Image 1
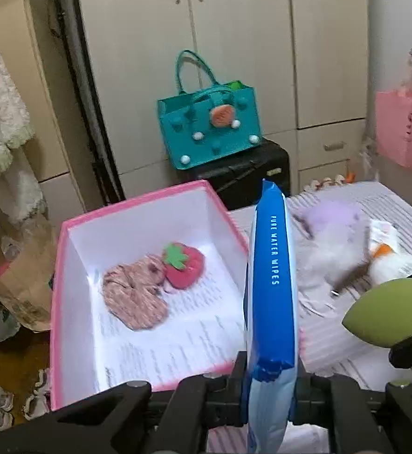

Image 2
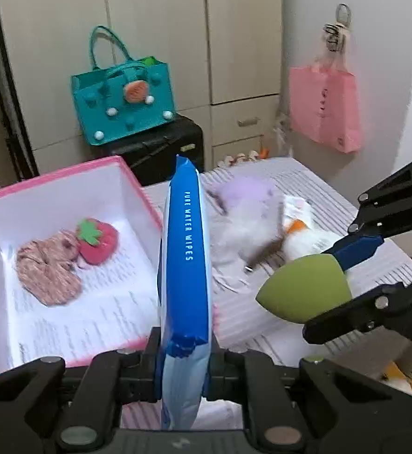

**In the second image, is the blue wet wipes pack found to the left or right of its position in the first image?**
left

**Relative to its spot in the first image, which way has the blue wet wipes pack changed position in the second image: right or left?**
left

